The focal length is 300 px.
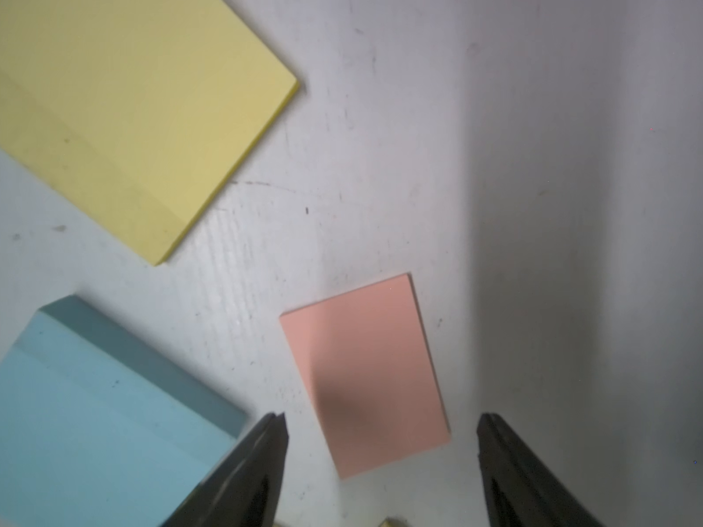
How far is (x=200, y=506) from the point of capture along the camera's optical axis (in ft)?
0.220

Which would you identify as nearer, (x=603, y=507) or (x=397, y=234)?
(x=397, y=234)

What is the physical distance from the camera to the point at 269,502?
0.310 feet

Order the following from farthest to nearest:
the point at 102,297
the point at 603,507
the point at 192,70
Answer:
the point at 603,507 > the point at 102,297 > the point at 192,70

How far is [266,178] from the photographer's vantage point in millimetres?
107

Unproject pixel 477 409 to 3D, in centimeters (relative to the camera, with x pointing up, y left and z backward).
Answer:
(-6.2, -5.8, -13.0)

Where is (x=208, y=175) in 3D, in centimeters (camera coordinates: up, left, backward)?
(2.7, 4.7, -10.3)

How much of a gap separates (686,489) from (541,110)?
0.203 m

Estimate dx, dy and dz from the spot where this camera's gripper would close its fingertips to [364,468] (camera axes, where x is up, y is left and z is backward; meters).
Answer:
(-0.037, 0.002, -0.040)

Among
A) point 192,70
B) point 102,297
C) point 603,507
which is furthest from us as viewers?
point 603,507

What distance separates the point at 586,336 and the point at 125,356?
18.4cm

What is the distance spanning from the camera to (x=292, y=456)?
133 millimetres

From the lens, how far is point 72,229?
0.363 ft

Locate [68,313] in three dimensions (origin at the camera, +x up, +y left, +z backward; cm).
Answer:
(-1.6, 9.6, -11.0)

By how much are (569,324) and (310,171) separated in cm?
12.3

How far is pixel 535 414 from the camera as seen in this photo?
13.1cm

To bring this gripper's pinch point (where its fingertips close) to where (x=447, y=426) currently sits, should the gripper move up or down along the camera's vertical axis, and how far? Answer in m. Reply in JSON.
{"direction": "down", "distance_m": 0.019}

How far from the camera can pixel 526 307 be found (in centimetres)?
11.9

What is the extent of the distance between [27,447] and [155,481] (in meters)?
0.046

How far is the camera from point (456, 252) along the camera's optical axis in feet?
0.372

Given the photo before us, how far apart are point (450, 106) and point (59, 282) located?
15.1 centimetres

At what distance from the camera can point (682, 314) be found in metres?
0.121

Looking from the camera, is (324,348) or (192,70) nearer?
(192,70)

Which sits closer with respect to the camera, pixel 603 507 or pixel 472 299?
pixel 472 299

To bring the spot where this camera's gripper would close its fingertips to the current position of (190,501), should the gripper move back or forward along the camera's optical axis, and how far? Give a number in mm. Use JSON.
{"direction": "back", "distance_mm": 26}

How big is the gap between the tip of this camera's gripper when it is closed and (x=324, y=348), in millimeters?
37

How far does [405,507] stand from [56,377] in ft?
0.493
